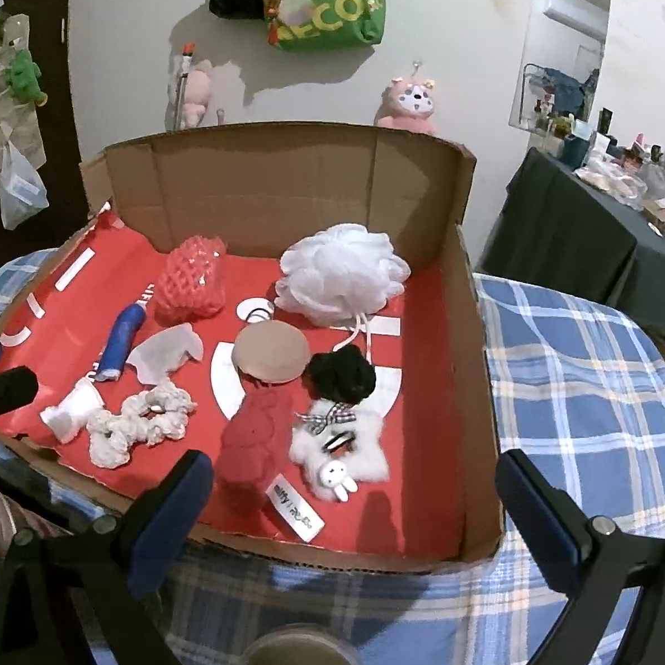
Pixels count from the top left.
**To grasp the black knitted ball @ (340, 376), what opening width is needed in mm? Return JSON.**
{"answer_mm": 38}

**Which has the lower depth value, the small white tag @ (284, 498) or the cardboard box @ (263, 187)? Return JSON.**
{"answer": "small white tag"}

